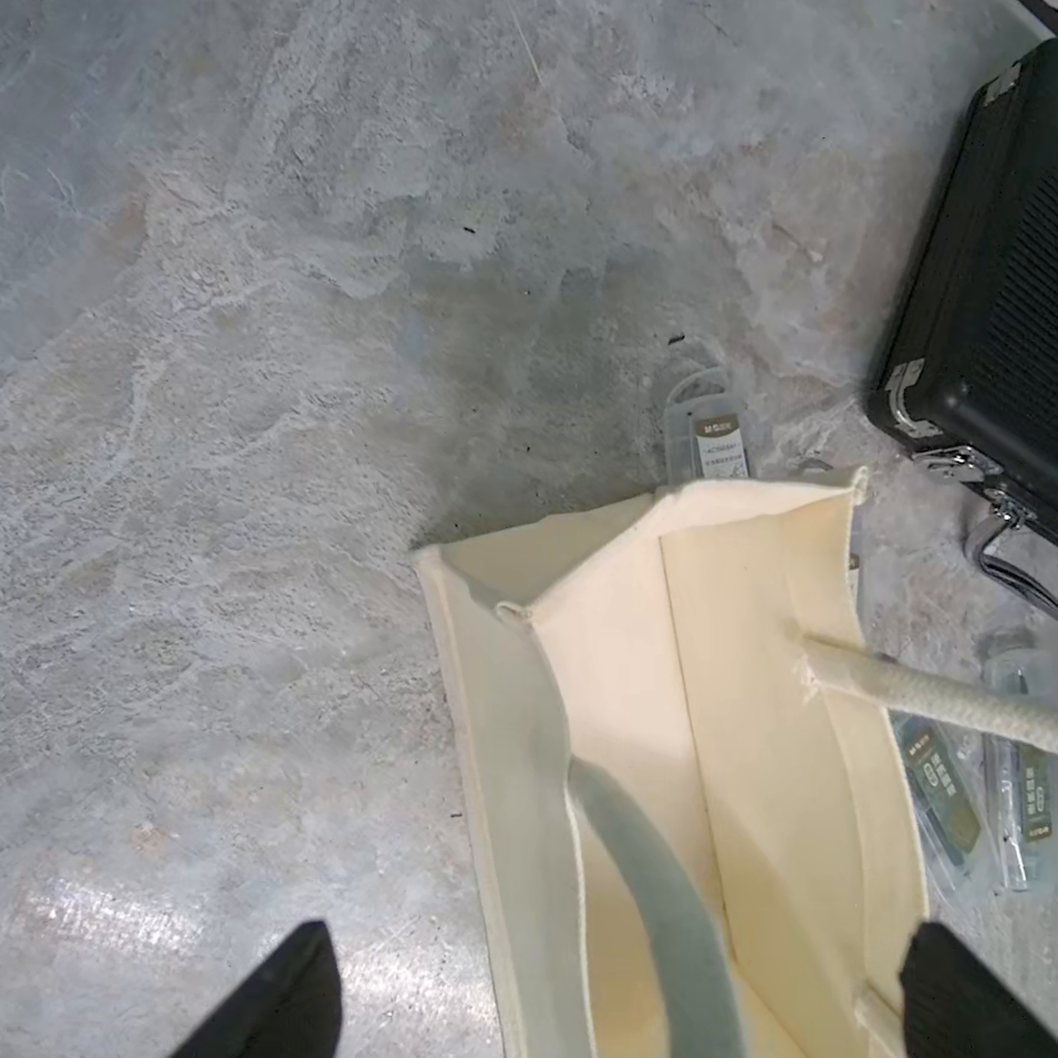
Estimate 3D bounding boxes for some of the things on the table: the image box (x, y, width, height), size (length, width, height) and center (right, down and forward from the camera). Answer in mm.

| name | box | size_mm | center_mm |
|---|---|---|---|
| clear plastic package | [662, 365, 89, 119] | [55, 41, 17] | [89, -51, 371] |

